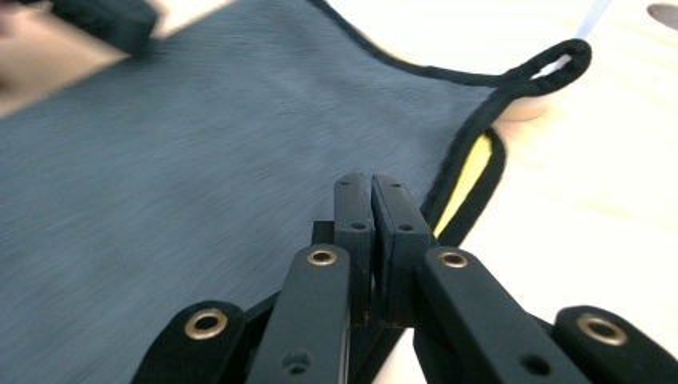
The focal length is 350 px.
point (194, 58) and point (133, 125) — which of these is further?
point (194, 58)

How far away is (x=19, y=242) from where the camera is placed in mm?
133

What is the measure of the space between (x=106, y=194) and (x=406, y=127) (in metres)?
0.143

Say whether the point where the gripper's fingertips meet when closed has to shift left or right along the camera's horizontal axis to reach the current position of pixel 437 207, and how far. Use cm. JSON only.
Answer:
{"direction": "right", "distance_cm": 3.4}

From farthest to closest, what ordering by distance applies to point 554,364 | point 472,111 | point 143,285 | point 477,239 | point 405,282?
point 472,111, point 477,239, point 143,285, point 405,282, point 554,364

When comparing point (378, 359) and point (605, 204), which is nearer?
point (378, 359)

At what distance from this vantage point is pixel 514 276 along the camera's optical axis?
0.468 ft

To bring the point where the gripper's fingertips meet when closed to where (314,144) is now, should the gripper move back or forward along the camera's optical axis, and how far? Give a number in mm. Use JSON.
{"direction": "forward", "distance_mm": 59}

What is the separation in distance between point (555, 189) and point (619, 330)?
0.134 meters

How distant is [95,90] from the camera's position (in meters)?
0.182

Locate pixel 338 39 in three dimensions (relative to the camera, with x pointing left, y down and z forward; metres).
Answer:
(0.000, -0.092, 0.209)

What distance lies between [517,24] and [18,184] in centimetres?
32.0

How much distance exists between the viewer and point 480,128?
175 millimetres

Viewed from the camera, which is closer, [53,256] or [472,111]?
[53,256]

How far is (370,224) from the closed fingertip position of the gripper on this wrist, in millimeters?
31

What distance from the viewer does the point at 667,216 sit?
16.6 cm

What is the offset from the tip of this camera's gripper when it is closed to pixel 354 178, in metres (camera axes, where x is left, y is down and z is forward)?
(0.004, -0.011, 0.004)

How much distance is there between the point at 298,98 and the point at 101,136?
9.8 cm

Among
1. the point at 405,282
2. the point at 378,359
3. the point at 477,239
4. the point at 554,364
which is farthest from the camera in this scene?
the point at 477,239

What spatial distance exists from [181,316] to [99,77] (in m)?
0.184

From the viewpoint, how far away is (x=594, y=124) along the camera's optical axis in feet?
0.662

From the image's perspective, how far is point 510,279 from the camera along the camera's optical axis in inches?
5.58

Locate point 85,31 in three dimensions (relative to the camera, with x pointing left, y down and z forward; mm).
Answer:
(114, -72, 156)

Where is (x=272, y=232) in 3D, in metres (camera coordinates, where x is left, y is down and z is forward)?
(0.027, 0.017, 0.143)

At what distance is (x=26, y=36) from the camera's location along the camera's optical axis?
0.207 meters

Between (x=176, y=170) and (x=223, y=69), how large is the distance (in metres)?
0.071

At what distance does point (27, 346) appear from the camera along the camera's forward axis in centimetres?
11.5
